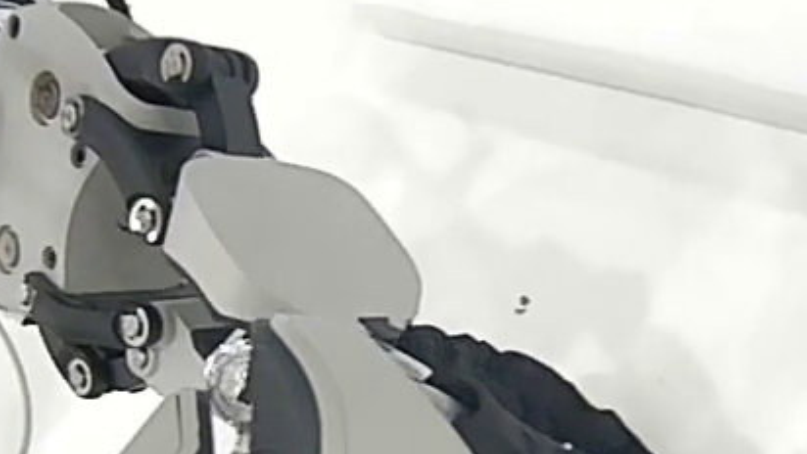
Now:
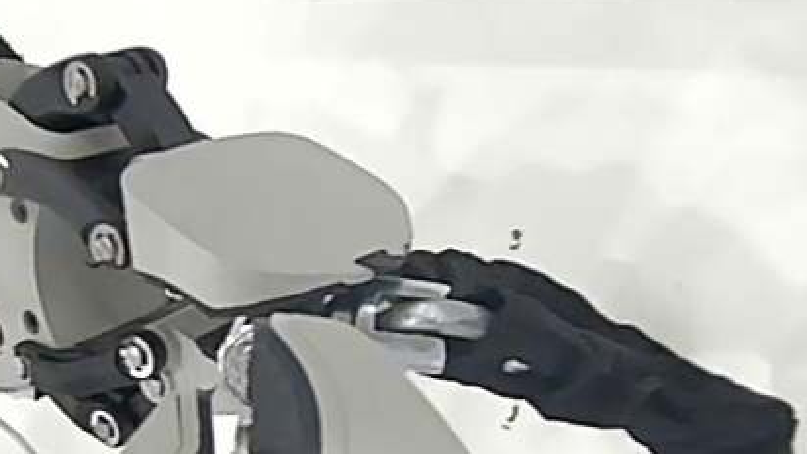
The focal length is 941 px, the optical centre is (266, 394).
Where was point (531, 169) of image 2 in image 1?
[553, 243]
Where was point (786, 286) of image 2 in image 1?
[762, 403]
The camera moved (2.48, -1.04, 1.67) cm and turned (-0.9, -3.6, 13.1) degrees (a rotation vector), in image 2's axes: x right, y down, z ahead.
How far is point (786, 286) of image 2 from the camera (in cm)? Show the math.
In image 1: (762, 403)
Lens distortion: too large to triangulate
Estimated depth ≈ 35.8 cm
